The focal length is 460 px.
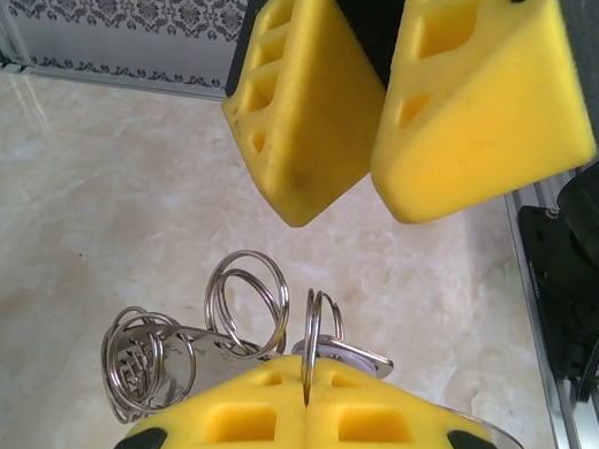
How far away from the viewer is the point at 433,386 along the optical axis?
1.265ft

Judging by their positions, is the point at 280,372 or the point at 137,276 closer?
the point at 280,372

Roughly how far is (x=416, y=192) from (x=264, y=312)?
360 mm

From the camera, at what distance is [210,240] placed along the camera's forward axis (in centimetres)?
47.0

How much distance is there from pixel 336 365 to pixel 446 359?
0.350 m

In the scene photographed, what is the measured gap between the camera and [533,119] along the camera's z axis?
0.071m

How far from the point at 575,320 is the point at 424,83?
1.410ft

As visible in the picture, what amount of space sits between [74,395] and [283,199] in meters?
0.352

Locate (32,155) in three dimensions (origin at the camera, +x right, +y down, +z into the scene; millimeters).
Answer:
(-315, -81, 533)

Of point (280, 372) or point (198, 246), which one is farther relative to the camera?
point (198, 246)

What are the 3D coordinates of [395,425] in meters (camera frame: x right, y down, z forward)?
(0.015, 0.032, 0.071)

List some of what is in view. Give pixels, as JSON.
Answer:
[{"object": "small silver split ring", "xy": [313, 328]}]

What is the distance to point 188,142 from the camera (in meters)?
0.564

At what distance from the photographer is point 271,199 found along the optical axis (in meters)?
0.096

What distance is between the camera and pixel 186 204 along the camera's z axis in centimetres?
49.9

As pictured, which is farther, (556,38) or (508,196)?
(508,196)

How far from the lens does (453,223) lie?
50.2 cm

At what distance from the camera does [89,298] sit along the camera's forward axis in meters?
0.420
